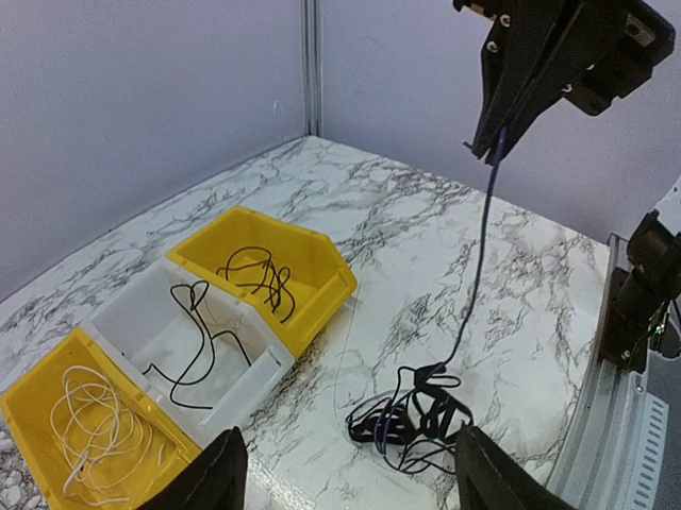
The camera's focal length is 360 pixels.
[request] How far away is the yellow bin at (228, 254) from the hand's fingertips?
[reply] 15.2 inches.
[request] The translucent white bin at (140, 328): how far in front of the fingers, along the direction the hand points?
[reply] 8.7 inches.
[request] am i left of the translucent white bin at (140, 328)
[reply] No.
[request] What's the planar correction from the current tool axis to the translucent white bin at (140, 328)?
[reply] Left: 9.0 inches, down: 4.9 inches.
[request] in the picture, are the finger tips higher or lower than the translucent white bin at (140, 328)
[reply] Lower.
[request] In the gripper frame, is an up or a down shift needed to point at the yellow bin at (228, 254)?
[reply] Down.
